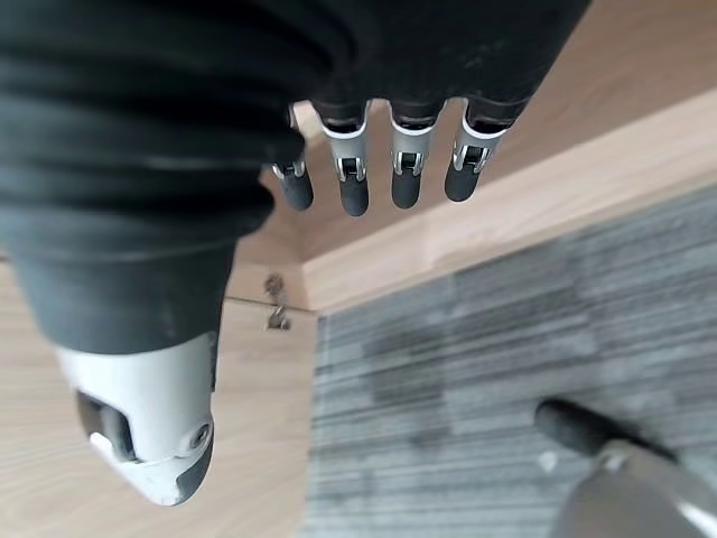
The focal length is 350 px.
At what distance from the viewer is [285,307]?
650 mm

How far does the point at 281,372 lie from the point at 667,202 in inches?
25.74

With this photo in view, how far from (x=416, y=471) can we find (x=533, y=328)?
32.1cm

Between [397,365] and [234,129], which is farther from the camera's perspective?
[397,365]

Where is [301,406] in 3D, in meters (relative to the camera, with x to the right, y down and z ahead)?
(-0.079, 0.231, 0.690)

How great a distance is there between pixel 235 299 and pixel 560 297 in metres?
0.509

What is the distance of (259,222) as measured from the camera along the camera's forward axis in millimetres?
61

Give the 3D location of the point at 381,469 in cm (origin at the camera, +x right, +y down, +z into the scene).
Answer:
(7.3, 33.9, 66.5)

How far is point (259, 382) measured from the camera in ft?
1.917

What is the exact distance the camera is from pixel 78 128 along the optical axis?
0.124 feet

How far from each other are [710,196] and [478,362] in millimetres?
397

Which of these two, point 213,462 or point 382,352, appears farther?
point 382,352

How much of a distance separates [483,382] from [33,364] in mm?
597

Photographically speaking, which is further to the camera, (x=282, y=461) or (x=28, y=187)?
(x=282, y=461)

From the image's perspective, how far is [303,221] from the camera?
0.740 m

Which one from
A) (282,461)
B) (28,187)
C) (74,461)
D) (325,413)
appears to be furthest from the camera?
(325,413)

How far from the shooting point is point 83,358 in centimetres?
4.9

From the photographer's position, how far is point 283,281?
65.8 centimetres

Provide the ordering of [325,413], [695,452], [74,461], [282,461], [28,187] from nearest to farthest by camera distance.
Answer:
[28,187] → [74,461] → [695,452] → [282,461] → [325,413]

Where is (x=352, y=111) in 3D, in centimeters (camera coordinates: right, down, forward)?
(0.3, -5.7, 11.6)

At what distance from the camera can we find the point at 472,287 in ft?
2.062

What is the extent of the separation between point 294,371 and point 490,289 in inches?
15.12

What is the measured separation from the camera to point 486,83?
0.075 metres
